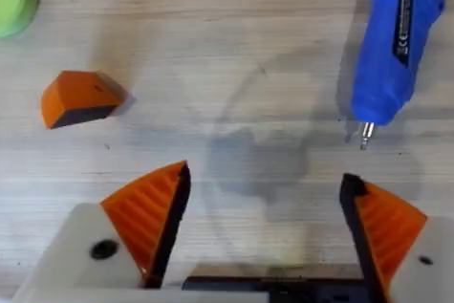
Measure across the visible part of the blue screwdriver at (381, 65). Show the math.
Real span ≈ 4.4 cm
Edge pixels: (358, 61), (416, 73)
Apparent span = √((416 − 358)² + (73 − 61)²) = 59 px
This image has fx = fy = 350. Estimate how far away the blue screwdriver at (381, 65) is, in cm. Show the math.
Distance from the camera = focal length × real span ÷ apparent span = 350 × 4.4 ÷ 59 = 26.1 cm
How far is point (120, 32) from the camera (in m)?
0.30
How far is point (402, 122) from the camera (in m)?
0.31
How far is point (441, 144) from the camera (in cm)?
31.0
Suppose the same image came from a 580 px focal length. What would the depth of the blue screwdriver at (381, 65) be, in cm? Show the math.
Distance from the camera = focal length × real span ÷ apparent span = 580 × 4.4 ÷ 59 = 43.3 cm
